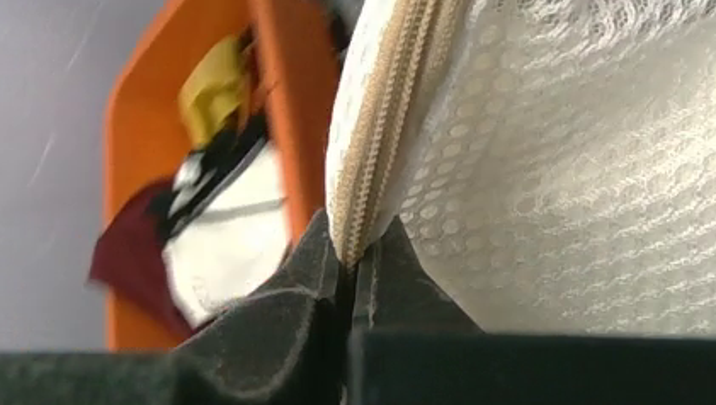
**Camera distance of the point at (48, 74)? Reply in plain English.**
The estimated depth of the point at (48, 74) from the camera is 77.2 cm.

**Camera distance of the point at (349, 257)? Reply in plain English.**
The estimated depth of the point at (349, 257) from the camera is 11.2 cm.

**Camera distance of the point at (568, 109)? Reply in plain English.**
The estimated depth of the point at (568, 109) from the camera is 13.6 cm.

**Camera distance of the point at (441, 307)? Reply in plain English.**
The estimated depth of the point at (441, 307) from the camera is 9.2 cm.

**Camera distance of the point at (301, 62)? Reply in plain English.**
The estimated depth of the point at (301, 62) from the camera is 57.1 cm.

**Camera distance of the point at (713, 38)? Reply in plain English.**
The estimated depth of the point at (713, 38) from the camera is 13.6 cm.

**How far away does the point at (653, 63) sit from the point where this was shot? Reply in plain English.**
Measured from the camera, the point at (653, 63) is 13.5 cm away.

